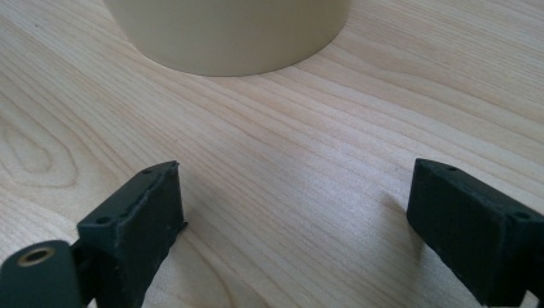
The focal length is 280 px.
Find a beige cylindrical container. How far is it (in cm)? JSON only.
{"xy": [214, 37], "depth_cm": 11.4}
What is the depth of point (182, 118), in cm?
12.2
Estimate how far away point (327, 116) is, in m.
0.123
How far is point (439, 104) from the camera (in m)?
0.126
